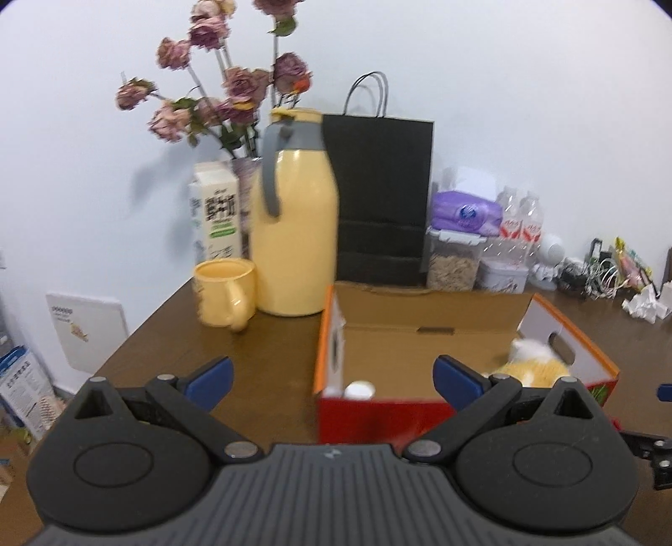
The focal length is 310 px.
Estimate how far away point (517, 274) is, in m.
0.57
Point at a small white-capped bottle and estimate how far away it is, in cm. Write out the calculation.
Position in the image: (359, 389)
Endpoints: (344, 390), (375, 390)
Size in pixels = 375 - 344 = 31 px
Real size ≈ 3.3 cm
Depth = focal length × real size / size in pixels = 310 × 3.3 / 31 = 33.0 cm
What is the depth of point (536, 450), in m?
0.05
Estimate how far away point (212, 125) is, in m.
0.50
